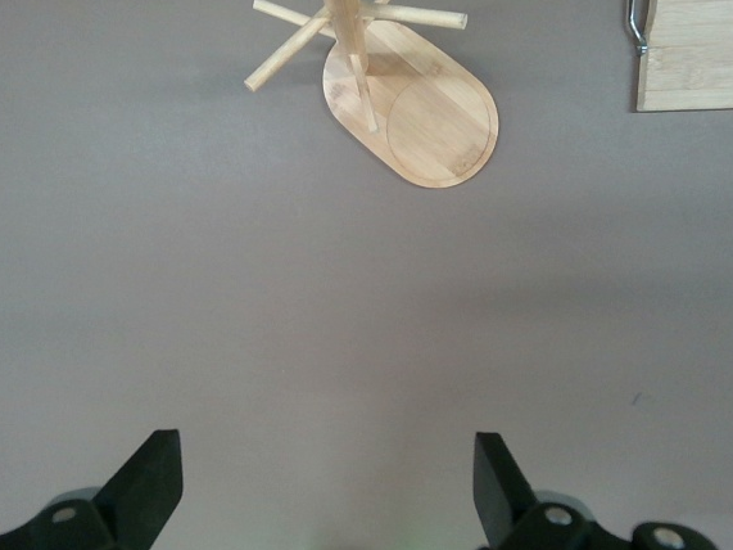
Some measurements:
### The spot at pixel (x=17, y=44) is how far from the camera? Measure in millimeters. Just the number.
574

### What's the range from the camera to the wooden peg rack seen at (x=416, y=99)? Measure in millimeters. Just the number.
568

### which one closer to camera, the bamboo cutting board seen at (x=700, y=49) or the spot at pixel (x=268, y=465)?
bamboo cutting board seen at (x=700, y=49)

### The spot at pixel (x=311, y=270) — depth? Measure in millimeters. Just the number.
624

